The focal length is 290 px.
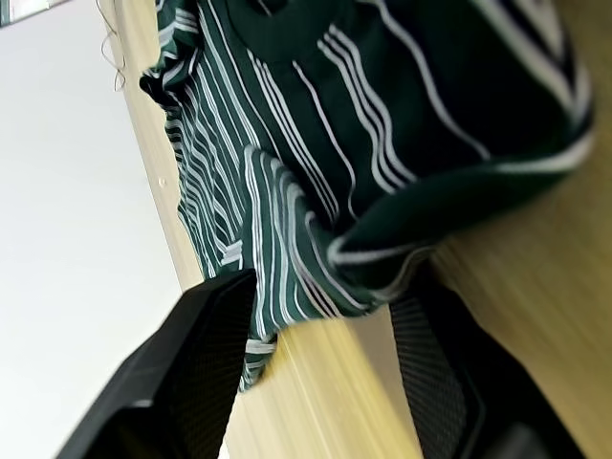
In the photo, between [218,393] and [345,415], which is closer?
[218,393]

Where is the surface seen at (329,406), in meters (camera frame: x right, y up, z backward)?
(0.011, -0.087, -0.160)

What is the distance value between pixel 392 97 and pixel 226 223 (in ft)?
0.551

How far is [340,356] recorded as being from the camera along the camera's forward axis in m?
0.138

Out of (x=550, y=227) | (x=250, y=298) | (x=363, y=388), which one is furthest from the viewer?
(x=363, y=388)

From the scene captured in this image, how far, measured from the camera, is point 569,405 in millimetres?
65

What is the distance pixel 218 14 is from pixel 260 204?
0.328ft

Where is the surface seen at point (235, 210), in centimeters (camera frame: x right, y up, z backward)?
(-4.9, 2.5, -19.0)

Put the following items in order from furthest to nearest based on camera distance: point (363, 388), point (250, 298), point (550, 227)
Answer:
point (363, 388)
point (250, 298)
point (550, 227)

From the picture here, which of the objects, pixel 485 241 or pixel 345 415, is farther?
pixel 345 415

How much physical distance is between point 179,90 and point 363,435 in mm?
273

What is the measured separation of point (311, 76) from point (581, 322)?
9.9 centimetres

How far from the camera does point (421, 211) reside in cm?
6.9

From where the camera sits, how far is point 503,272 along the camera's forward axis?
7.1 centimetres

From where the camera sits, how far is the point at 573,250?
0.195ft

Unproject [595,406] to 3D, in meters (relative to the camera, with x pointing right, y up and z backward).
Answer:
(0.062, -0.034, -0.061)

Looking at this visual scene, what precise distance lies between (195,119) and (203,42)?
0.057 m

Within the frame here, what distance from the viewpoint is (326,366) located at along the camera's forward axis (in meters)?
0.153

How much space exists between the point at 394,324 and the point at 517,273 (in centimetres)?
3.4

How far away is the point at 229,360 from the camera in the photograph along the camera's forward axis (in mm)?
75

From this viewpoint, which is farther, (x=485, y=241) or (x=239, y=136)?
(x=239, y=136)

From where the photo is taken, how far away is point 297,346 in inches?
7.08

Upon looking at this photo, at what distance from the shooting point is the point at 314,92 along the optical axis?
9.6 cm
